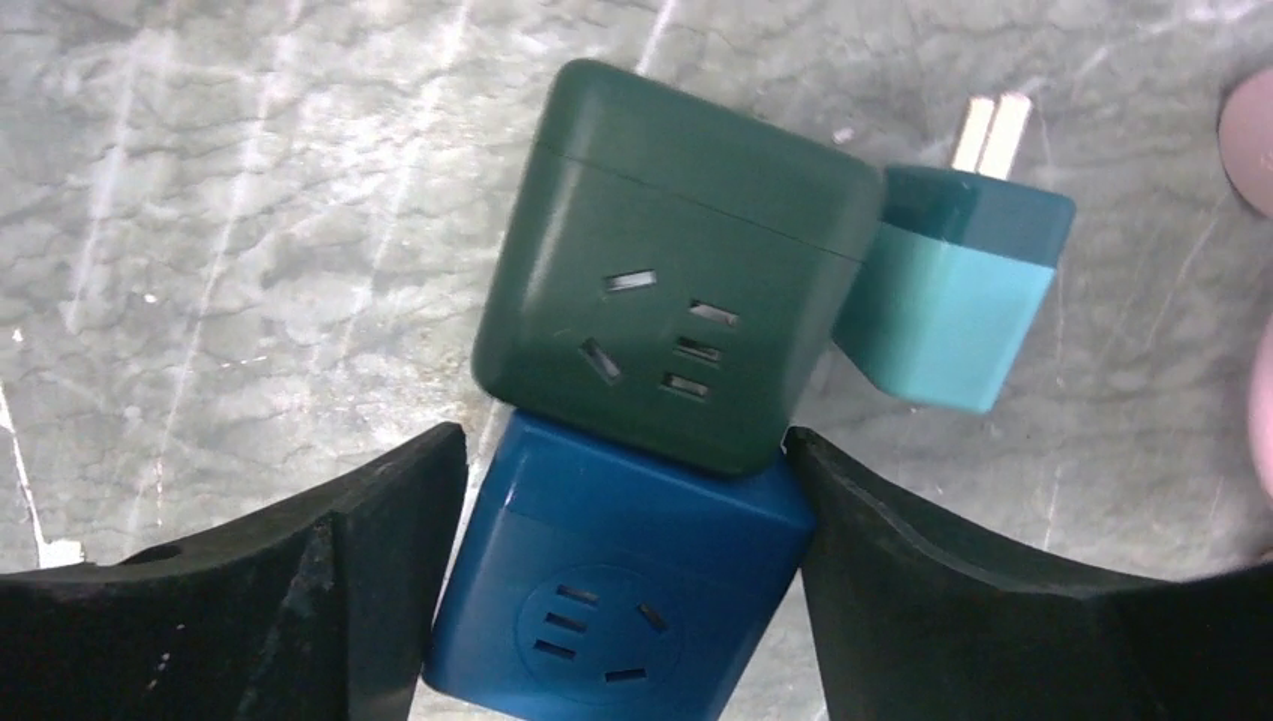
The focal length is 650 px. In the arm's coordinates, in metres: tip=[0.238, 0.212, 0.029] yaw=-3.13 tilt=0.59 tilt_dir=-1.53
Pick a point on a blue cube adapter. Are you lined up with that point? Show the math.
Blue cube adapter: at (629, 556)
Where the gripper would land: (623, 439)
Error right in the image ≈ 0.004 m
Error up in the image ≈ -0.004 m
Image right, in the arm's axes = (cos(yaw), sin(yaw)) = (cos(-3.13), sin(-3.13)) = (-1.000, -0.012)
Image up, in the arm's axes = (-sin(yaw), cos(yaw)) = (0.012, -1.000)
Move = error right × image right + error up × image up = 0.004 × (-1.000, -0.012) + (-0.004) × (0.012, -1.000) = (-0.004, 0.004) m
Goal = tip + move = (0.238, 0.212) + (-0.004, 0.004) = (0.234, 0.216) m
Distance to move = √((-0.004)² + 0.004²) = 0.006 m
Lined up (within 0.02 m)? 0.006 < 0.02, so yes
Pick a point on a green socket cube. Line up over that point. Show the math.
Green socket cube: at (691, 229)
Where the gripper would land: (623, 439)
Error right in the image ≈ 0.014 m
Error up in the image ≈ 0.051 m
Image right, in the arm's axes = (cos(yaw), sin(yaw)) = (cos(-3.13), sin(-3.13)) = (-1.000, -0.012)
Image up, in the arm's axes = (-sin(yaw), cos(yaw)) = (0.012, -1.000)
Move = error right × image right + error up × image up = 0.014 × (-1.000, -0.012) + 0.051 × (0.012, -1.000) = (-0.013, -0.051) m
Goal = tip + move = (0.238, 0.212) + (-0.013, -0.051) = (0.225, 0.161) m
Distance to move = √((-0.013)² + (-0.051)²) = 0.053 m
Already lined up (within 0.02 m)? 0.053 ≥ 0.02, so no
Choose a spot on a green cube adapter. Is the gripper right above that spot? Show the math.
Green cube adapter: at (957, 274)
Where the gripper would land: (623, 439)
Error right in the image ≈ 0.063 m
Error up in the image ≈ 0.041 m
Image right, in the arm's axes = (cos(yaw), sin(yaw)) = (cos(-3.13), sin(-3.13)) = (-1.000, -0.012)
Image up, in the arm's axes = (-sin(yaw), cos(yaw)) = (0.012, -1.000)
Move = error right × image right + error up × image up = 0.063 × (-1.000, -0.012) + 0.041 × (0.012, -1.000) = (-0.063, -0.042) m
Goal = tip + move = (0.238, 0.212) + (-0.063, -0.042) = (0.175, 0.170) m
Distance to move = √((-0.063)² + (-0.042)²) = 0.076 m
Lined up (within 0.02 m)? 0.076 ≥ 0.02, so no
